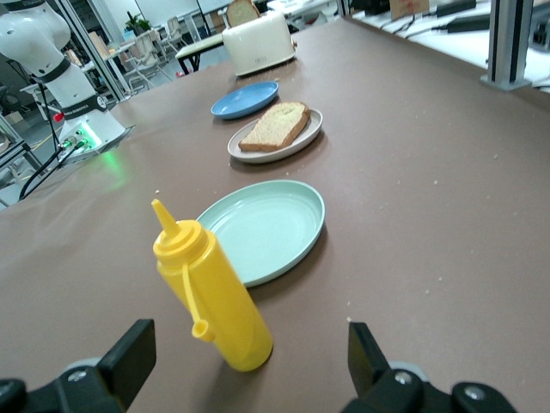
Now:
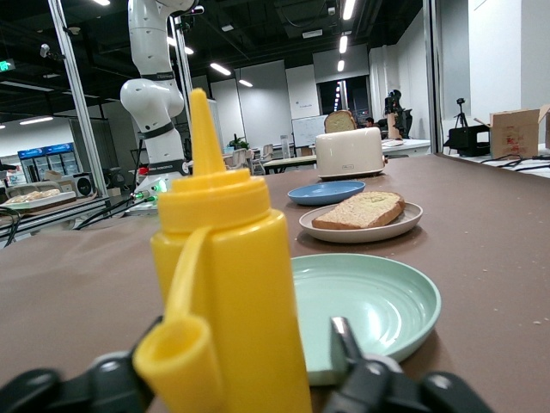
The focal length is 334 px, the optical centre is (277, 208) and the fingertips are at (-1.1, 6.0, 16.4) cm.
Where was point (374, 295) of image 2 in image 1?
[289, 209]
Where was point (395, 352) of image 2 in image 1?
[301, 253]
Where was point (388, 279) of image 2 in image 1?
[297, 195]
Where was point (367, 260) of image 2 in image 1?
[282, 183]
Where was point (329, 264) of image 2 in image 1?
[255, 193]
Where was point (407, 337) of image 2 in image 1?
[308, 239]
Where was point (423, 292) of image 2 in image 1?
[317, 203]
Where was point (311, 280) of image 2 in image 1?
[244, 207]
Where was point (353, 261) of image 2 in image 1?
[272, 188]
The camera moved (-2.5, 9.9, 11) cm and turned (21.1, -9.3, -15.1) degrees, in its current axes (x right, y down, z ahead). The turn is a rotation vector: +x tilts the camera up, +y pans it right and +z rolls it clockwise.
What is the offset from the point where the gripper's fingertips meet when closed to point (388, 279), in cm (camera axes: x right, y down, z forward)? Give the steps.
In image 1: (297, 195)
Lens distortion: small
Corrected for the turn = (297, 195) rotated by (-21.1, 9.3, 15.1) degrees = (341, 336)
Shift in y = 336 - 279 = 57 px
Pixels from centre = 336 - 208 = 128 px
Depth = (focal length * move down - pixels from centre * move ahead) / shift = (334 * 9.9 - 128 * 11) / 57 = (3306.6 - 1408) / 57 = 1898.6 / 57 = 33.3 cm
Right of the camera = (x - centre x) * depth / focal length = (388 - 277) * 33.3 / 334 = 11.1 cm
Down from the camera = (y - centre y) * depth / focal length = (279 - 208) * 33.3 / 334 = 7.1 cm
Offset = (right, down, depth) - fingertips = (11.1, 7.1, 33.3) - (-1.1, 6.0, 16.4) = (12.2, 1.1, 16.9) cm
Between the fingers? no
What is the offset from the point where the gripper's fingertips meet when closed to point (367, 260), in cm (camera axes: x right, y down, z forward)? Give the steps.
In image 1: (282, 183)
Lens distortion: small
Corrected for the turn = (282, 183) rotated by (-21.1, 9.3, 15.1) degrees = (328, 318)
Shift in y = 318 - 260 = 58 px
Pixels from centre = 318 - 208 = 110 px
Depth = (focal length * move down - pixels from centre * move ahead) / shift = (334 * 9.9 - 110 * 11) / 58 = (3306.6 - 1210) / 58 = 2096.6 / 58 = 36.1 cm
Right of the camera = (x - centre x) * depth / focal length = (367 - 277) * 36.1 / 334 = 9.7 cm
Down from the camera = (y - centre y) * depth / focal length = (260 - 208) * 36.1 / 334 = 5.6 cm
Offset = (right, down, depth) - fingertips = (9.7, 5.6, 36.1) - (-1.1, 6.0, 16.4) = (10.8, -0.4, 19.7) cm
Between the fingers? no
